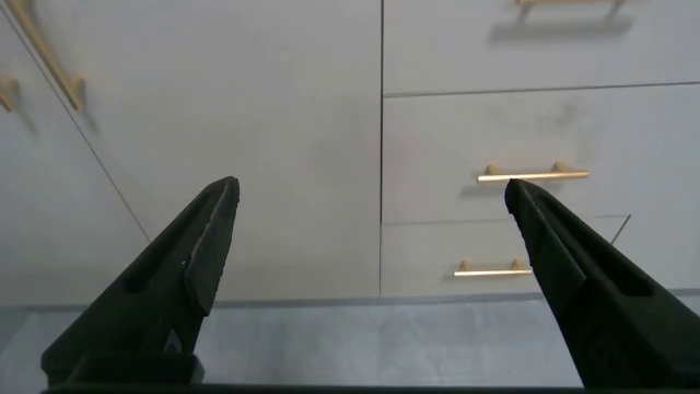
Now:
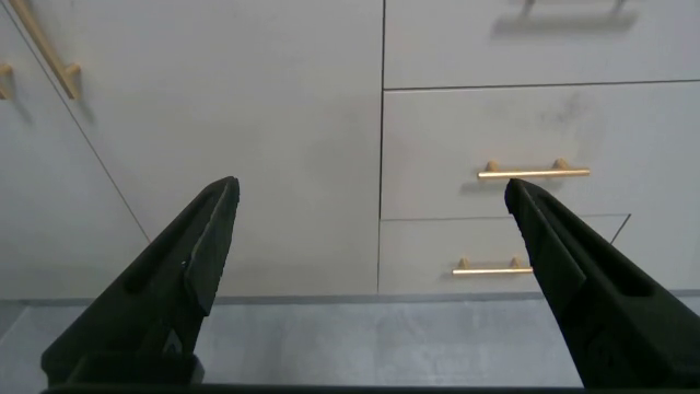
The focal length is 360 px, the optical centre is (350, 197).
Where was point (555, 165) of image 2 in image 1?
[553, 168]
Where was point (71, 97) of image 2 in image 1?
[75, 108]
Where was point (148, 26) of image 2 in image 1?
[150, 37]
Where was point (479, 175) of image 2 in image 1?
[479, 179]
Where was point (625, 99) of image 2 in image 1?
[622, 101]
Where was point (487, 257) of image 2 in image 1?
[488, 259]
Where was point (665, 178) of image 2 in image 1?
[664, 179]
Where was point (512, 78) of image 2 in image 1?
[510, 83]
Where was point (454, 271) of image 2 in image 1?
[455, 273]
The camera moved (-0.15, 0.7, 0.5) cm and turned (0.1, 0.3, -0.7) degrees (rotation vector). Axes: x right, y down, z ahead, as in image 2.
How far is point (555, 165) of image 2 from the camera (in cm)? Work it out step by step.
Same point in image 1: (553, 168)
Lens distortion: small
Without the rotation = (553, 168) rotated by (-0.1, -0.3, 0.7) degrees = (551, 171)
Parallax in y = 171 - 165 = 6 px, too small to triangulate
Estimated depth ~ 48.5 cm
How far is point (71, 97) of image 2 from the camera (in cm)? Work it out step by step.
Same point in image 1: (75, 108)
Lens distortion: small
Without the rotation = (75, 108) rotated by (-0.1, -0.3, 0.7) degrees = (73, 105)
Parallax in y = 105 - 97 = 8 px, too small to triangulate
Estimated depth ~ 40.8 cm
